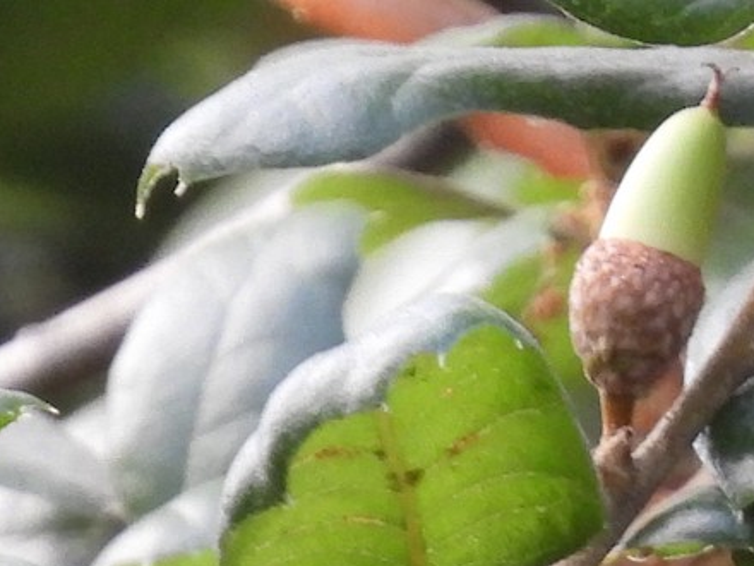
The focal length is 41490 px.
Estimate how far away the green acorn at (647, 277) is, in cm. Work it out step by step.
Opposite edges: (719, 77), (595, 389)
True span ≈ 2.2 cm
Span in pixels = √((719 − 595)² + (389 − 77)²) = 336 px
Distance = focal length × true span ÷ span in pixels = 41490 × 2.2 ÷ 336 = 271.7 cm
